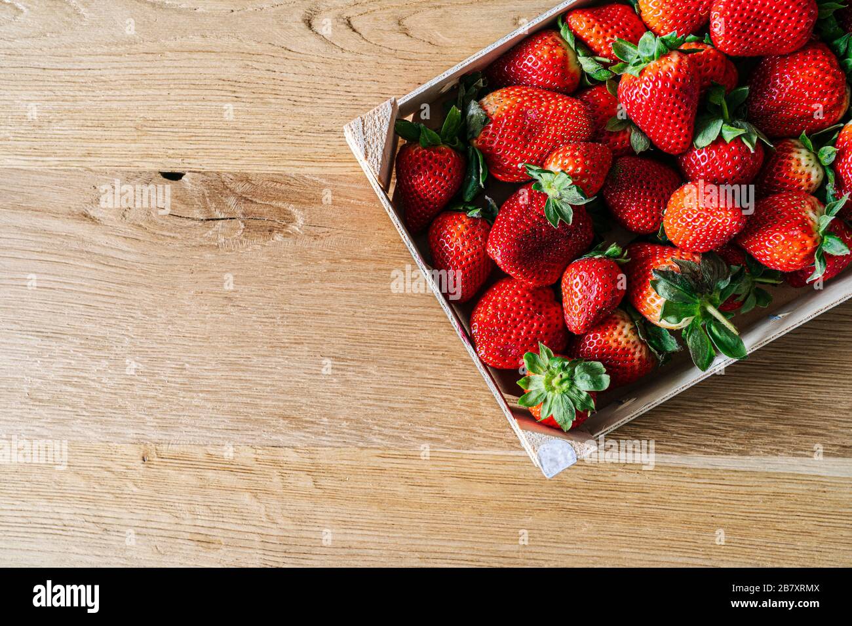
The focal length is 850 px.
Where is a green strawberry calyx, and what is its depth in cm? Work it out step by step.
Location: (700, 306)
Edges: (681, 259), (715, 357)
Span in pixels = sqrt((715 - 681)**2 + (357 - 259)**2) = 104 px
Actual span ~ 4.0 cm
Distance from the camera = focal length * actual span / span in pixels = 850 * 4.0 / 104 = 32.7 cm
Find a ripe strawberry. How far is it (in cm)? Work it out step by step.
Location: (524, 128)
Edges: (470, 141), (588, 112)
Span in pixels = sqrt((588 - 470)**2 + (141 - 112)**2) = 122 px
Actual span ~ 4.9 cm
Distance from the camera = focal length * actual span / span in pixels = 850 * 4.9 / 122 = 34.1 cm
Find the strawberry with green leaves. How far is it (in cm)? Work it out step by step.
Location: (428, 169)
Edges: (415, 232), (451, 108)
Span in pixels = sqrt((451 - 415)**2 + (232 - 108)**2) = 129 px
Actual span ~ 5.3 cm
Distance from the camera = focal length * actual span / span in pixels = 850 * 5.3 / 129 = 34.9 cm
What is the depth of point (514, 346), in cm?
35.0
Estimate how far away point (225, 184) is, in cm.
39.7
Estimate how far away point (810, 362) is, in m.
0.399
